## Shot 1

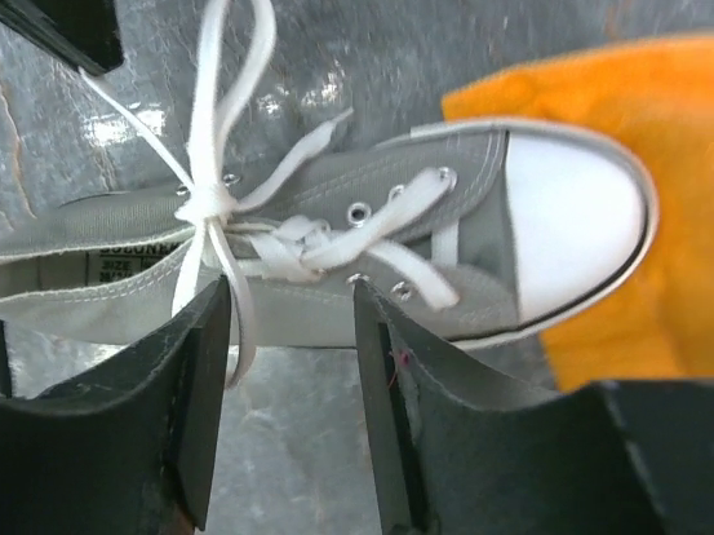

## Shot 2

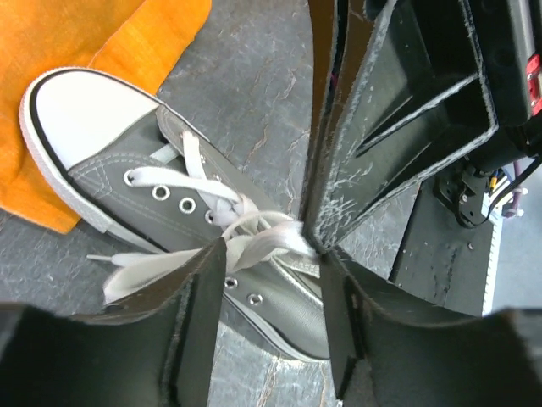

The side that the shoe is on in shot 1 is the right.
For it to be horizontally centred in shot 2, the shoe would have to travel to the right.
